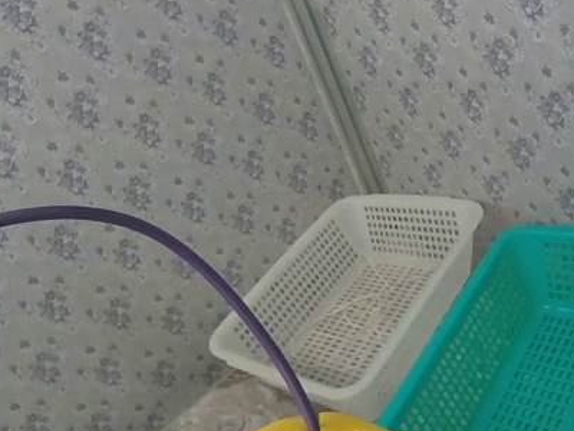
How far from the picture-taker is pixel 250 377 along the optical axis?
0.81 m

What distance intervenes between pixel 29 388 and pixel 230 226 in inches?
14.02

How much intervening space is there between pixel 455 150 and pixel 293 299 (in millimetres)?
319

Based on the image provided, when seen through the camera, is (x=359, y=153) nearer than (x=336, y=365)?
No

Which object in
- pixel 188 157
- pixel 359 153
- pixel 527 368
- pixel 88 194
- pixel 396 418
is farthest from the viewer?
pixel 359 153

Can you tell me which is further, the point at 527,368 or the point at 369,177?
the point at 369,177

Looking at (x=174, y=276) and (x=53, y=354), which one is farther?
(x=174, y=276)

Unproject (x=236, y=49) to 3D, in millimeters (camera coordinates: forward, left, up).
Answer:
(823, 73, 240)

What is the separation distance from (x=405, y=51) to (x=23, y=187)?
0.52m

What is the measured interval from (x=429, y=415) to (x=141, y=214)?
468mm

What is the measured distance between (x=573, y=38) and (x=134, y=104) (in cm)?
53.2

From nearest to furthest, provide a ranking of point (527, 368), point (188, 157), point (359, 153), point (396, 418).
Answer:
1. point (396, 418)
2. point (527, 368)
3. point (188, 157)
4. point (359, 153)

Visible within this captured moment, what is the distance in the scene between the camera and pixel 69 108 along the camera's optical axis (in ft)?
2.35

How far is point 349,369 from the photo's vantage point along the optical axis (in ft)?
2.41

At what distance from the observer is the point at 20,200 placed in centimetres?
70.6

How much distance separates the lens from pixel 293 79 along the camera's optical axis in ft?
2.90

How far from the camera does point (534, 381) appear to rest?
0.60 metres

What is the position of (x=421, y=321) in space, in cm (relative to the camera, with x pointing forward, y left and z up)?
(64.6, -15.7, -12.4)

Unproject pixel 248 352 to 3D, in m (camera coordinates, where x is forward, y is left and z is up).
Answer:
(0.770, 0.052, -0.189)

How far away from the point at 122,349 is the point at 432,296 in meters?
0.45

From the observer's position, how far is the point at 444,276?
0.66 m

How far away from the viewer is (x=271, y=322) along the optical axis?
80.5 centimetres

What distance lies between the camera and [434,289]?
0.65 m
